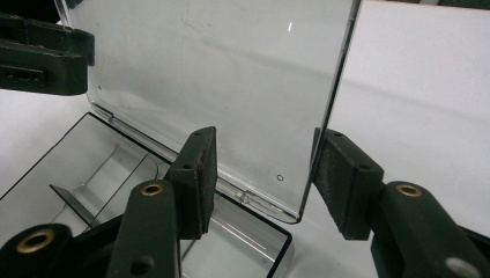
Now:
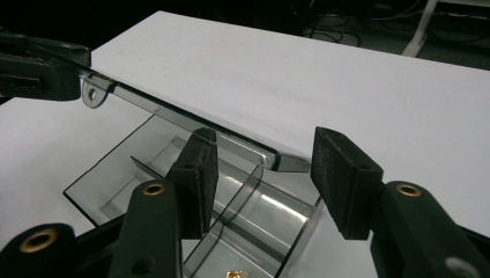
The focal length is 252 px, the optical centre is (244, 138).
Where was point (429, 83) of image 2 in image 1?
[460, 47]
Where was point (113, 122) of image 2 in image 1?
[53, 127]
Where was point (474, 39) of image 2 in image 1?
out of view
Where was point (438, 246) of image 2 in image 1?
on the gripper
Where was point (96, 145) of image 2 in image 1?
[31, 160]
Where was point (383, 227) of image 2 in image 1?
on the gripper
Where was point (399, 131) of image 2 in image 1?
[411, 127]
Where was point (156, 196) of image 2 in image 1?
on the gripper
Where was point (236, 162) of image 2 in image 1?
hidden
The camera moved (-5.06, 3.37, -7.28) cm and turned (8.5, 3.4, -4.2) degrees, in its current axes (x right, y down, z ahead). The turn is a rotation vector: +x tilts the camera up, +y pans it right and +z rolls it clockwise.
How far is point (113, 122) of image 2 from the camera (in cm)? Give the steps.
In image 1: (53, 127)
Lens distortion: small
With the camera's turn undone = (53, 127) rotated by (-8.5, -3.4, 4.2) degrees = (28, 150)
Shift in x = 28 − 113 = -85 px
Pixels from centre = 28 − 244 = -216 px
Depth = (focal length × move right − pixels from centre × move ahead) ÷ shift = (252 × (-5.06) − (-216) × (-7.28)) ÷ (-85) = (-1275.12 − 1572.48) ÷ (-85) = -2847.6 ÷ (-85) = 33.5 cm
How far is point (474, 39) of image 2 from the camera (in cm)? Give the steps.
In image 1: out of view, so can't triangulate
Depth ≈ 139.5 cm
